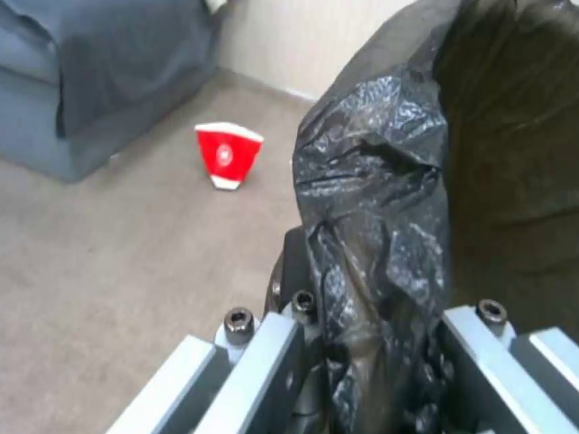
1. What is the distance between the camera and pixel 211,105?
Depth: 107.7 cm.
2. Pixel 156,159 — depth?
It's roughly 81.3 cm from the lens.
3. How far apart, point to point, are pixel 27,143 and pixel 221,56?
My estimate is 76.8 cm.
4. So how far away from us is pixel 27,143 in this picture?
I'd estimate 64.6 cm.
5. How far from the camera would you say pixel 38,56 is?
Its depth is about 53.9 cm.
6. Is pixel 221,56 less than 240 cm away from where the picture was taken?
Yes
